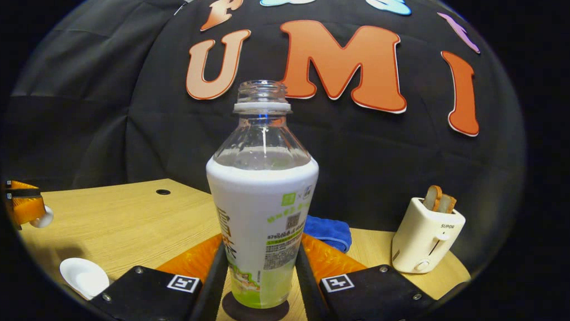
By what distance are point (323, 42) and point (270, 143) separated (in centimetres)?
49.2

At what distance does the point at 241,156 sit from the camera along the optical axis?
0.078 m

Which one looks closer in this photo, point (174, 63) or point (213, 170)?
point (213, 170)

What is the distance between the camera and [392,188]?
1.323ft

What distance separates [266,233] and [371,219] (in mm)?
472

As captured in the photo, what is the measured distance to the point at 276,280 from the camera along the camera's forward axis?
0.335ft

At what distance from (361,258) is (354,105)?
411 millimetres

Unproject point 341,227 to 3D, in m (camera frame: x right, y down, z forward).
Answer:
(0.158, 0.202, 0.430)

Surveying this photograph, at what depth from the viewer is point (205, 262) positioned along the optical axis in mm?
88

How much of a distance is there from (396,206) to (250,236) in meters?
0.478

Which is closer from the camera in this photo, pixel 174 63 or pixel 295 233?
pixel 295 233

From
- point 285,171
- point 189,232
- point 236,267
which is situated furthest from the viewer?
point 189,232

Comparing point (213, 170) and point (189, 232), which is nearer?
point (213, 170)

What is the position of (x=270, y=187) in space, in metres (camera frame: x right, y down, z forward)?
(-0.006, 0.012, 0.070)

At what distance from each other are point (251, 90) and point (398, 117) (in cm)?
42.5

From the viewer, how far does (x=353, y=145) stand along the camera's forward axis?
1.372 feet

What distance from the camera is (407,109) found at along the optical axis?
1.163ft

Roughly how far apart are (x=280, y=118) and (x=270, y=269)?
4.04 inches

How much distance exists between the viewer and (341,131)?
0.420 metres

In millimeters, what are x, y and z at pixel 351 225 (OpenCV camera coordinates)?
(201, 212, 467)

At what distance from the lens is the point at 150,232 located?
278 mm

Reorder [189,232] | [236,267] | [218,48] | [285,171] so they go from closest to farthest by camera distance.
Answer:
[285,171]
[236,267]
[189,232]
[218,48]

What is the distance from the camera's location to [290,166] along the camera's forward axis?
0.254ft
